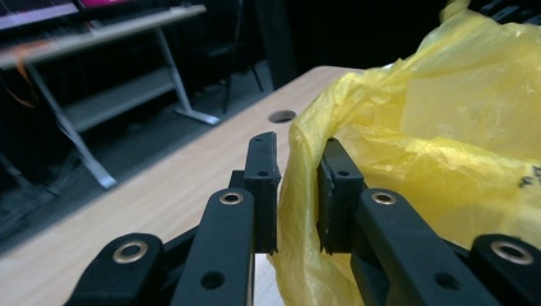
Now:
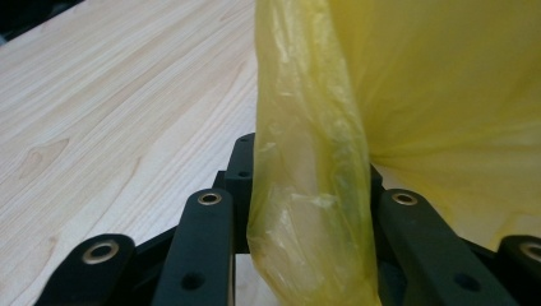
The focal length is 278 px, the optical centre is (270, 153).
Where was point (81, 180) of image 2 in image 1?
out of view
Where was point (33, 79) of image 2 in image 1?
[141, 216]
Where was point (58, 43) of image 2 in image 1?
[158, 186]
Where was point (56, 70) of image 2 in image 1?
[157, 210]
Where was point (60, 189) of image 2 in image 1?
out of view
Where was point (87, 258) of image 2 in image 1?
on the gripper
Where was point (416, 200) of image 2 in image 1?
on the gripper
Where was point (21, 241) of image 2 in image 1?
out of view
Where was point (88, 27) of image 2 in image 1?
[180, 173]
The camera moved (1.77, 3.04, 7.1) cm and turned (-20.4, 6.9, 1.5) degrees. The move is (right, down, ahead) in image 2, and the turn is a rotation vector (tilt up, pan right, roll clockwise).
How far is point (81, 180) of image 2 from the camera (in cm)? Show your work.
In image 1: out of view, so can't triangulate
Depth by eye ≈ 18.0 cm
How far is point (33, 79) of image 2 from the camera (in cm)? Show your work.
In image 1: (141, 216)
Lens distortion: small
With the camera's turn undone = (141, 216) rotated by (20.4, -6.9, -1.5) degrees = (101, 120)
Parallax in x = 101 − 33 = 68 px
Pixels from centre = 101 − 270 = -169 px
Depth = (focal length × move right − pixels from centre × move ahead) ÷ parallax = (278 × 1.77 − (-169) × 7.1) ÷ 68 = (492.06 − (-1199.9)) ÷ 68 = 1691.96 ÷ 68 = 24.9 cm
